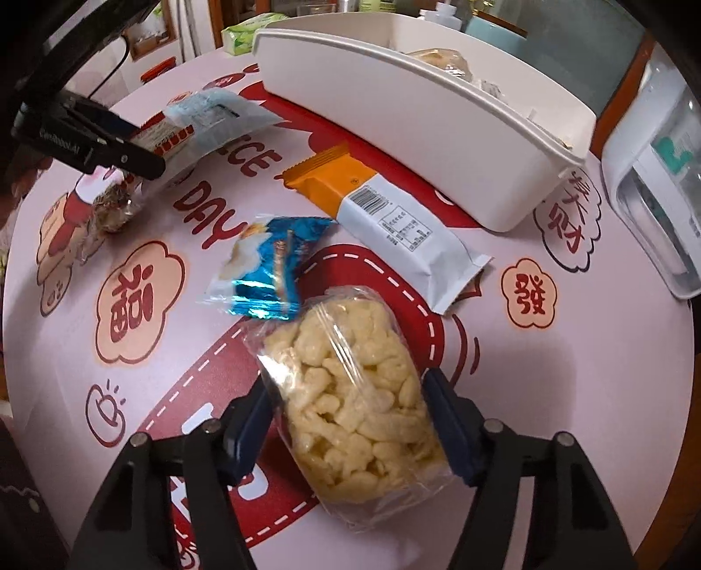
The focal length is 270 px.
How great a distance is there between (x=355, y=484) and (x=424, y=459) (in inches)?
1.13

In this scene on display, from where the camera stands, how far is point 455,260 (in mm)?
134

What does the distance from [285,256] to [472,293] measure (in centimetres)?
10.7

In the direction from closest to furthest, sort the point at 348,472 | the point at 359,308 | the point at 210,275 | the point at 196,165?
1. the point at 348,472
2. the point at 359,308
3. the point at 210,275
4. the point at 196,165

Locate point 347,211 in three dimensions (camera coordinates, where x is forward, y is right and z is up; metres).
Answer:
(0.144, -0.002, 0.051)

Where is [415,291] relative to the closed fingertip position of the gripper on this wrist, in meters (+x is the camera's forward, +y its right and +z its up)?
(0.015, 0.034, 0.042)

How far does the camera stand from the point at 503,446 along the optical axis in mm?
62

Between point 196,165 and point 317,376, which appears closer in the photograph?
point 317,376

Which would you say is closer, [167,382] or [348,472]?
[348,472]

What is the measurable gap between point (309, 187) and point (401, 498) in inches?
6.83

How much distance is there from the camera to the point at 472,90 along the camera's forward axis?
0.091m

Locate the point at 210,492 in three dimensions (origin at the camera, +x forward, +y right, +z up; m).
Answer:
(0.046, -0.034, -0.046)

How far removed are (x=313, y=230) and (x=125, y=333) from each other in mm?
138

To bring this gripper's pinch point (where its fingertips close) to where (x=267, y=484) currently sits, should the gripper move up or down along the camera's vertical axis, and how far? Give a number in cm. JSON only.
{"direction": "down", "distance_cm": 5.3}

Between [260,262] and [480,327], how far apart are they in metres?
0.120

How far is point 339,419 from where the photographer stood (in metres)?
0.093

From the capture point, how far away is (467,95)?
0.095 meters

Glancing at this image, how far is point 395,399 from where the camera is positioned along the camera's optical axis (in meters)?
0.097

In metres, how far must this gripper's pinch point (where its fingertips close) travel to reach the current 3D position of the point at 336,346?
0.034

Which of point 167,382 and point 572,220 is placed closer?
point 167,382

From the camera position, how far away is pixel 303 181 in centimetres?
15.3

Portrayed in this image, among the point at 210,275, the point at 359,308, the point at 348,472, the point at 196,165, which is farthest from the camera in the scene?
the point at 196,165

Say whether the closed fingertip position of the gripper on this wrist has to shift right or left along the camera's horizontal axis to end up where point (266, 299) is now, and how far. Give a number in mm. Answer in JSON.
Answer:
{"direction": "left", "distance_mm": 35}

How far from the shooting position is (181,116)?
0.534ft

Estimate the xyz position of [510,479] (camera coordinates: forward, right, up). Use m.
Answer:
(0.049, 0.041, -0.046)

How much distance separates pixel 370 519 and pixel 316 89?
0.288m

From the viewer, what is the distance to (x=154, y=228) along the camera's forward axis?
0.152 metres
